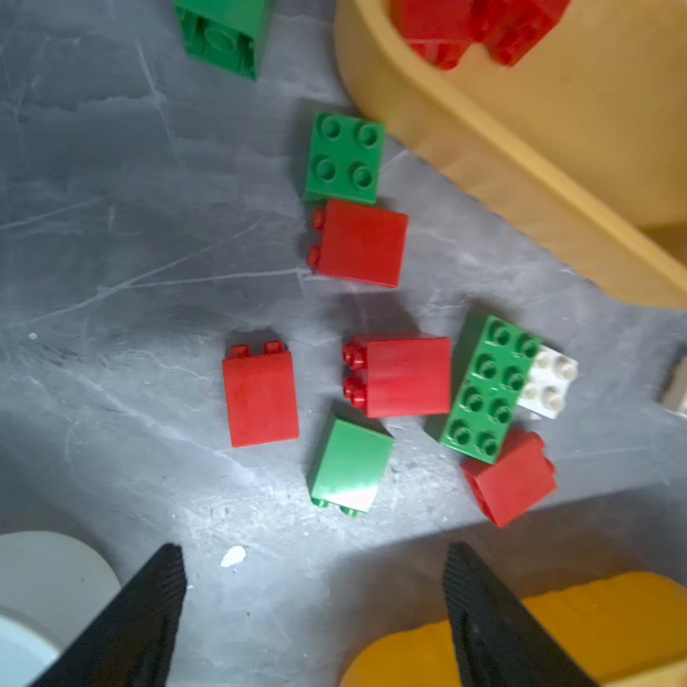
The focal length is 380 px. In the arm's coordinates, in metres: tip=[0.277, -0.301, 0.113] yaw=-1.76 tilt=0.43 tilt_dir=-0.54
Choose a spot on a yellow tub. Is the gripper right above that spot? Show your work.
Yellow tub: at (678, 144)
Spot straight below the gripper: (288, 440)
Gap right in the picture ~ 0.209 m
Gap up in the picture ~ 0.144 m
Picture right, in the arm's axes = (cos(yaw), sin(yaw)) = (cos(-1.76), sin(-1.76)) = (-0.188, -0.982)
Picture up, in the arm's axes = (-sin(yaw), cos(yaw)) = (0.982, -0.188)
Move = gap right * picture right + gap up * picture up = 0.209 * (-0.188, -0.982) + 0.144 * (0.982, -0.188) = (0.102, -0.232) m
Goal = tip + move = (0.277, -0.301) + (0.102, -0.232) = (0.379, -0.533) m
Distance to move = sqrt(0.102**2 + (-0.232)**2) = 0.253 m
Lined up (within 0.02 m)? 0.253 >= 0.02, so no
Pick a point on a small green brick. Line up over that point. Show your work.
Small green brick: at (498, 363)
Spot straight below the gripper: (288, 440)
Gap right in the picture ~ 0.100 m
Gap up in the picture ~ 0.036 m
Picture right, in the arm's axes = (cos(yaw), sin(yaw)) = (cos(-1.76), sin(-1.76)) = (-0.188, -0.982)
Picture up, in the arm's axes = (-sin(yaw), cos(yaw)) = (0.982, -0.188)
Move = gap right * picture right + gap up * picture up = 0.100 * (-0.188, -0.982) + 0.036 * (0.982, -0.188) = (0.017, -0.105) m
Goal = tip + move = (0.277, -0.301) + (0.017, -0.105) = (0.294, -0.406) m
Distance to move = sqrt(0.017**2 + (-0.105)**2) = 0.106 m
Lined up to begin with (within 0.02 m)? 0.106 >= 0.02, so no
